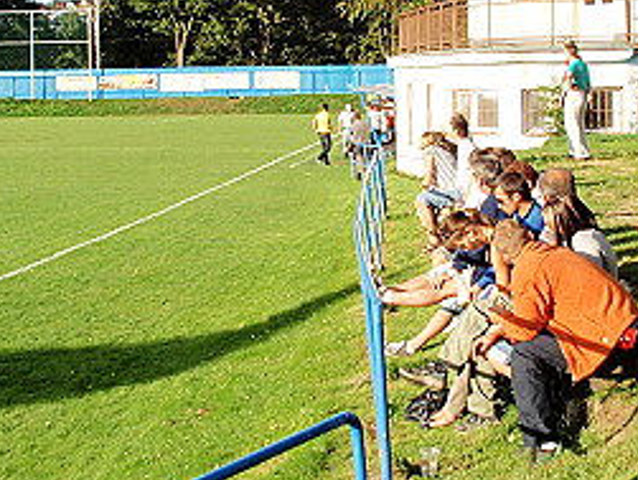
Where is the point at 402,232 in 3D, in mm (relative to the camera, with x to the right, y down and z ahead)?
(1097, -105, 16811)

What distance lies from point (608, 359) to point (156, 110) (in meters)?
66.9

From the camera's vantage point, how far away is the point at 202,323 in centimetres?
1285

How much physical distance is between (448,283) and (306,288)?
4444 millimetres

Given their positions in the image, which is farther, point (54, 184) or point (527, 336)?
point (54, 184)

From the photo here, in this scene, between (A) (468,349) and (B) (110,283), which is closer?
(A) (468,349)

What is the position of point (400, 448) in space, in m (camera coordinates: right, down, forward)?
(0.47, 1.20, 7.55)

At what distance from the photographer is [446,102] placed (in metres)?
30.4

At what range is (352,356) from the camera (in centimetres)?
1043

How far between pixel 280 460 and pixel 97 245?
35.4 ft

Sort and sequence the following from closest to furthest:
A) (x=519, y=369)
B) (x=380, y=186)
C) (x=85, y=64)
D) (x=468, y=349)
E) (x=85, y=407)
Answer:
(x=519, y=369)
(x=468, y=349)
(x=85, y=407)
(x=380, y=186)
(x=85, y=64)

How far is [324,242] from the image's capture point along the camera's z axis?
713 inches

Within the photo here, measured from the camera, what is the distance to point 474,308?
27.3ft

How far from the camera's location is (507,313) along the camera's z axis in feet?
23.1

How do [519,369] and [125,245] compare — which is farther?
[125,245]

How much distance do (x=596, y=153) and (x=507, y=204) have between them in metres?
14.3

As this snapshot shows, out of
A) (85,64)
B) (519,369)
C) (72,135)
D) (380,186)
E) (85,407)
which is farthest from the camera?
(85,64)

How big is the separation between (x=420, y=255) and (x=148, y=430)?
220 inches

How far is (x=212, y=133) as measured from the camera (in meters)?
50.0

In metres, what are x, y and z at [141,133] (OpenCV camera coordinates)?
(-7.01, -4.23, 50.83)

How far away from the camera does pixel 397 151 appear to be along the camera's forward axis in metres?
31.2

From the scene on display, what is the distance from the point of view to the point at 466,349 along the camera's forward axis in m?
8.18

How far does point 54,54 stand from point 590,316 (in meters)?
74.0
